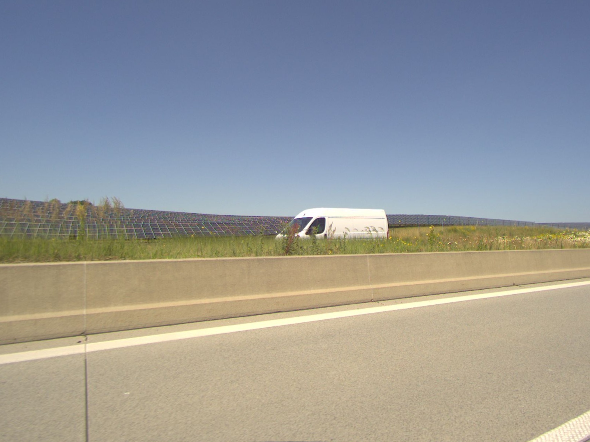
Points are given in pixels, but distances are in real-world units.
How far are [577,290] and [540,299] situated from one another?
197 cm

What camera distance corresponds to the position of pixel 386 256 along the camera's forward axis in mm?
7666

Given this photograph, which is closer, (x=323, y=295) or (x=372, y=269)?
(x=323, y=295)

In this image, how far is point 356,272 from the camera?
7.19m

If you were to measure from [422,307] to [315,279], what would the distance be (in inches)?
77.3

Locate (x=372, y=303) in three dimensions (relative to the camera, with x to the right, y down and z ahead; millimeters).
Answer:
(1436, 1464, 6713)

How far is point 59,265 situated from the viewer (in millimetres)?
4703

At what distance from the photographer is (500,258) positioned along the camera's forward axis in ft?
32.0

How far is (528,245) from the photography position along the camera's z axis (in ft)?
35.7

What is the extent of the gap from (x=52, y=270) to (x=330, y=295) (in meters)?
4.41

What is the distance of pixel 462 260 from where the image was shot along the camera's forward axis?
8.91 metres

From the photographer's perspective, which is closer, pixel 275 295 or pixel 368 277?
pixel 275 295

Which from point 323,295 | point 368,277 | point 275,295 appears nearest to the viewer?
point 275,295

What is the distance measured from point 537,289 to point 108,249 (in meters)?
9.17

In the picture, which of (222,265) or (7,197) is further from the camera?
(222,265)

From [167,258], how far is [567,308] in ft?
23.2

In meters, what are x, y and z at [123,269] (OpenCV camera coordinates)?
(-2.40, 0.65, 5.09)

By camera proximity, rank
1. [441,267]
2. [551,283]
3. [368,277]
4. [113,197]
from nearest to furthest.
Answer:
1. [113,197]
2. [368,277]
3. [441,267]
4. [551,283]

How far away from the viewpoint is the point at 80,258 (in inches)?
196

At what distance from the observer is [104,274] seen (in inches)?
195

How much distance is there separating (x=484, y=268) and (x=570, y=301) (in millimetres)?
2157

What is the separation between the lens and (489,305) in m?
6.69

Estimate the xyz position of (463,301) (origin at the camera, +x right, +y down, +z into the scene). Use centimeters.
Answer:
(331, 151, 708)
